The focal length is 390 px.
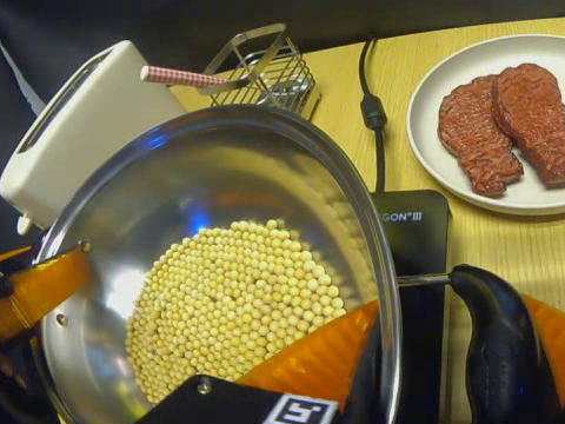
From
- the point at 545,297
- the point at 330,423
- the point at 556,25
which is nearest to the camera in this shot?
the point at 330,423

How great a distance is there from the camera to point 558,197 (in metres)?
0.209

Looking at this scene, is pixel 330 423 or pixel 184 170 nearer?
pixel 330 423

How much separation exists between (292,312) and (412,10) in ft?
1.310

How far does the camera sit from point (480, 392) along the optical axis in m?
0.084

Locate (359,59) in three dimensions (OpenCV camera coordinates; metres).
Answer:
(0.080, -0.199, 0.398)

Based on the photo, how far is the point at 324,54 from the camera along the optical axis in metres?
0.464

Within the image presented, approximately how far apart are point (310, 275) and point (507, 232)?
0.139 m

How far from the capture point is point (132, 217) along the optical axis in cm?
28.1

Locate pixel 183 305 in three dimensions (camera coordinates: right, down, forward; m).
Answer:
(-0.073, 0.072, 0.248)

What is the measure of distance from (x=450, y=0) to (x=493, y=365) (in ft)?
1.430

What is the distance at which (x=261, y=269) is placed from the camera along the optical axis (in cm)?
23.3

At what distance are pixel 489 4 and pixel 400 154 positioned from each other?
0.251m

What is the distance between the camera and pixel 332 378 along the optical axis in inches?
3.81

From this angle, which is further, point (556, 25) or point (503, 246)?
point (556, 25)

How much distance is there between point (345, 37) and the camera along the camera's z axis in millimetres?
443

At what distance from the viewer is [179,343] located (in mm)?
232
